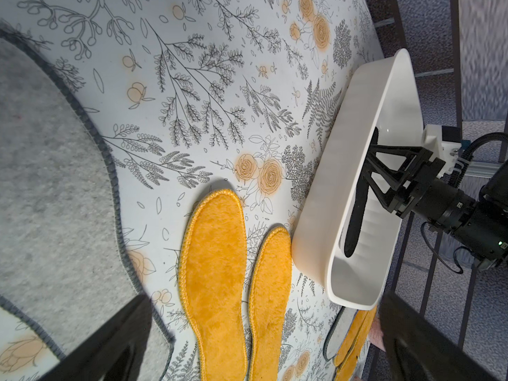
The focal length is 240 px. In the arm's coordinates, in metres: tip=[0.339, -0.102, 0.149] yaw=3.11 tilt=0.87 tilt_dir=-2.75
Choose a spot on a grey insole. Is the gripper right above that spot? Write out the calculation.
Grey insole: at (20, 205)
Going straight down, the gripper lands at: (141, 222)
Offset right in the image ~ -0.063 m
Offset up in the image ~ 0.028 m
Image right, in the arm's axes = (cos(yaw), sin(yaw)) = (cos(3.11), sin(3.11)) = (-1.000, 0.032)
Image up, in the arm's axes = (-sin(yaw), cos(yaw)) = (-0.032, -1.000)
Move = offset right * image right + offset up * image up = -0.063 * (-1.000, 0.032) + 0.028 * (-0.032, -1.000) = (0.062, -0.030) m
Goal = tip + move = (0.339, -0.102) + (0.062, -0.030) = (0.401, -0.132) m
Distance to move = sqrt(0.062**2 + (-0.030)**2) = 0.069 m
Lined up (within 0.02 m)? 0.069 >= 0.02, so no
